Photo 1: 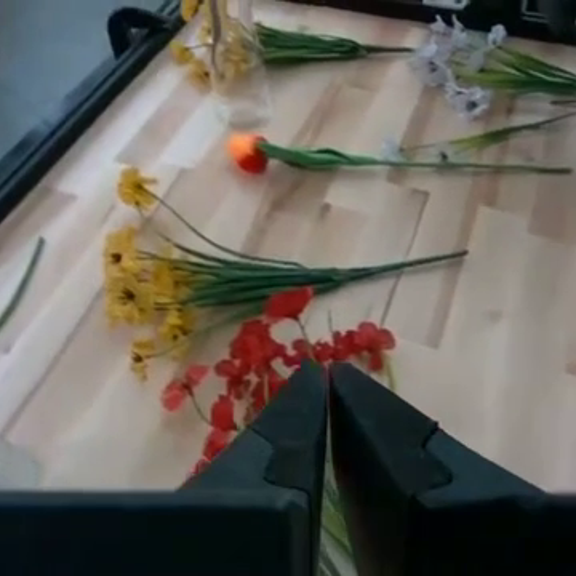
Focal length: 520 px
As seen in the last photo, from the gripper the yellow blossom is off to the left.
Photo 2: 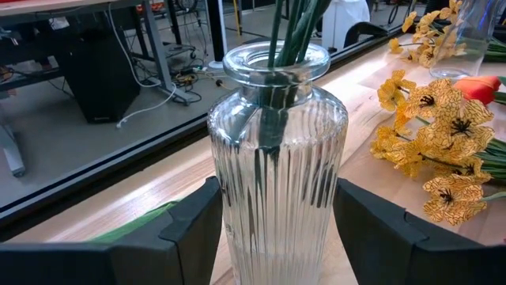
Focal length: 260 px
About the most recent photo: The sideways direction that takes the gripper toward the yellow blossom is right.
